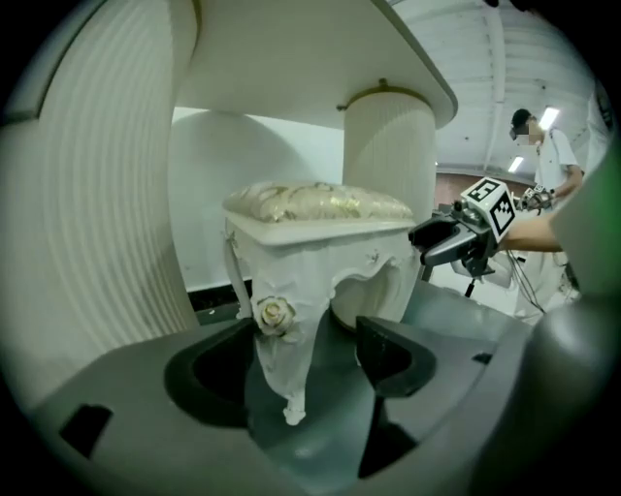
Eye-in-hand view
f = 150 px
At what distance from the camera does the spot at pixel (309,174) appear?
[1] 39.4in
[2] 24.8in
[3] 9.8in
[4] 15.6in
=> 2
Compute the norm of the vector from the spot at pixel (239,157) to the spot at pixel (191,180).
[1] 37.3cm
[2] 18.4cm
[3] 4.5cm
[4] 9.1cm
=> 2
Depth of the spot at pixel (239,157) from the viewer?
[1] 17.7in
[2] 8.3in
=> 1
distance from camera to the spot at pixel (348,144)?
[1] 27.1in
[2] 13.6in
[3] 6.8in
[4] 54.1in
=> 2
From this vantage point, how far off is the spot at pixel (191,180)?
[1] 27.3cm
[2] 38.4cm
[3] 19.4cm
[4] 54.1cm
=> 2
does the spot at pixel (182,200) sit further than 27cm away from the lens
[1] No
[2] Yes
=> 2
